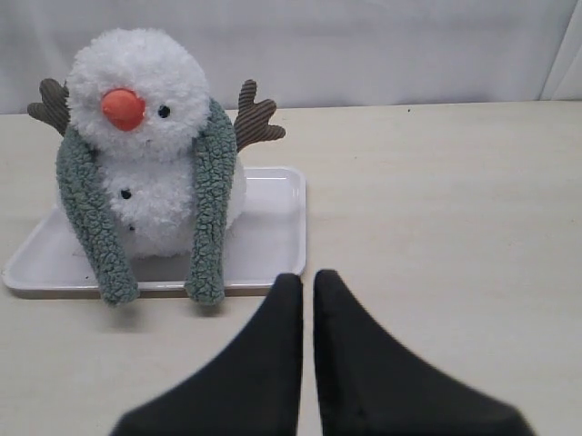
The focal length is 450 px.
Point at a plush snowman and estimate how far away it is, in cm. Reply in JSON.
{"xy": [150, 173], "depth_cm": 34.5}
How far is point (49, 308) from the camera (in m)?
0.367
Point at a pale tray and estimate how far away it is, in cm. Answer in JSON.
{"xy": [265, 245], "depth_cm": 42.4}
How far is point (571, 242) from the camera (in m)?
0.421
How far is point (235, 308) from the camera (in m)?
0.362
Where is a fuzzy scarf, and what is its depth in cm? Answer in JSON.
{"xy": [84, 199], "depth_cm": 33.0}
